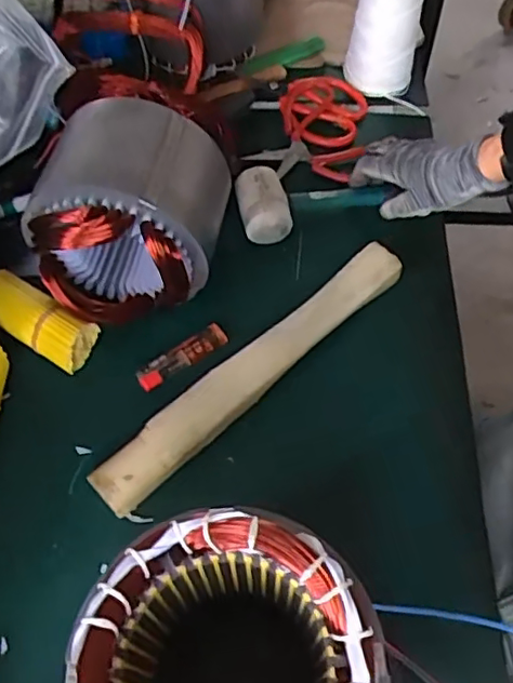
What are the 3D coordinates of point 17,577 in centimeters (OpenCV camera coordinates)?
(-17.5, 17.4, 46.1)

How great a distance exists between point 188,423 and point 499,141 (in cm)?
34.8

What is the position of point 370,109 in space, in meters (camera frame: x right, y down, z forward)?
(0.134, -0.272, 0.727)

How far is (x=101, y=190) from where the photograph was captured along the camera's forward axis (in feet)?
1.480

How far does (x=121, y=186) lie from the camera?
1.491 feet

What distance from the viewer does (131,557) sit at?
310 millimetres

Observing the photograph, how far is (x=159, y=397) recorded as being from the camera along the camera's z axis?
0.539 meters

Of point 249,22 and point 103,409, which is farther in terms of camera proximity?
point 249,22

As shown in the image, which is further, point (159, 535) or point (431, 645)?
point (431, 645)

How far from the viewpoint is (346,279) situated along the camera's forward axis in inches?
22.87

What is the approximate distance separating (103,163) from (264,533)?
29.4 centimetres

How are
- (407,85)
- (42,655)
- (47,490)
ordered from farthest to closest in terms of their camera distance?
(407,85) > (47,490) > (42,655)

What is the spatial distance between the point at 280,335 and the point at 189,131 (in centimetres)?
18.8

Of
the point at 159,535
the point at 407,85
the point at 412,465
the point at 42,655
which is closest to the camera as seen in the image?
the point at 159,535

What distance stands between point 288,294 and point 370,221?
0.392ft

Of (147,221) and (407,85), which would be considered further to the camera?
(407,85)

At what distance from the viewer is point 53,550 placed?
0.474 meters

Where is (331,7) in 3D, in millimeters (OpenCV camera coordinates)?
(98, -436, 802)

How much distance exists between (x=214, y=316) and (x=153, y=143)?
16.8 cm

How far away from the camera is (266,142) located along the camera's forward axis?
0.714 meters

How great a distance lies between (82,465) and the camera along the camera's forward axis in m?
0.505

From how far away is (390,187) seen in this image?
2.089ft

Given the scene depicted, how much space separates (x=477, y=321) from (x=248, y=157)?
97.7 centimetres
